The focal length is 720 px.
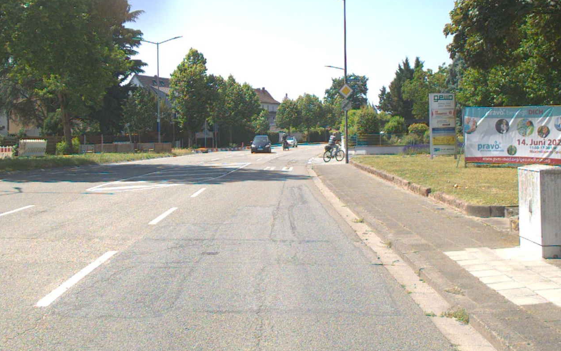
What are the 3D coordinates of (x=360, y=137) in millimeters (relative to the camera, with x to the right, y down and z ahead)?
(6252, -2849, 55965)

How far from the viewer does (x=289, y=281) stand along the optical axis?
7674 mm

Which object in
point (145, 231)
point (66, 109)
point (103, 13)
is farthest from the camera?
point (66, 109)

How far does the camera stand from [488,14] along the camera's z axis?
1451cm

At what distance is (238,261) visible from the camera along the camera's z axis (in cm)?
899

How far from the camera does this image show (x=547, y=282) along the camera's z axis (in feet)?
23.4

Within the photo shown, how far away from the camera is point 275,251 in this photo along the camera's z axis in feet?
31.8

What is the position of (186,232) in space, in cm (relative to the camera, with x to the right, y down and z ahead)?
(-148, 86, 1140)

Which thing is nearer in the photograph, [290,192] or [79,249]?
[79,249]

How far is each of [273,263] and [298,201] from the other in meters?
8.59

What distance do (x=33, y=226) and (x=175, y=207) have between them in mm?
3784

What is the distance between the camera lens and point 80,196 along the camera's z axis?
18040mm

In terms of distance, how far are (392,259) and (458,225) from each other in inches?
99.9

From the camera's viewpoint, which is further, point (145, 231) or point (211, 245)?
point (145, 231)

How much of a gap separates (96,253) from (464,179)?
1141 cm

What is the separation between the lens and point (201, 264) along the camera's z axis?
28.8ft

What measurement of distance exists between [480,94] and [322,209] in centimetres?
2368

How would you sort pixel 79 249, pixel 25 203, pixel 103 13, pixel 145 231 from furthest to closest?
pixel 103 13 → pixel 25 203 → pixel 145 231 → pixel 79 249

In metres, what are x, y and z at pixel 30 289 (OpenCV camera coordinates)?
(-2.46, 1.07, 7.11)

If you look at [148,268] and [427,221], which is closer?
[148,268]

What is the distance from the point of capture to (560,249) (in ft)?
27.4

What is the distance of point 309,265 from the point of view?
28.3ft

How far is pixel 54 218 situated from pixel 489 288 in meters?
8.75
